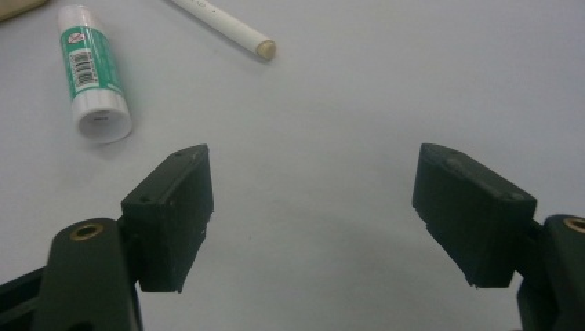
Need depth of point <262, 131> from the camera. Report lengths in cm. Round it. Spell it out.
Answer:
Sixteen centimetres
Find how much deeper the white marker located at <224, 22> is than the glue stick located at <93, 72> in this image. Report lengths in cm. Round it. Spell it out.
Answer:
Four centimetres
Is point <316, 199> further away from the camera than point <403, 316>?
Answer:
Yes
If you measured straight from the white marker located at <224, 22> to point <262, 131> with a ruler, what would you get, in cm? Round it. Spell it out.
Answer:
Eight centimetres
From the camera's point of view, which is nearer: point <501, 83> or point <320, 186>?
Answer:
Point <320, 186>
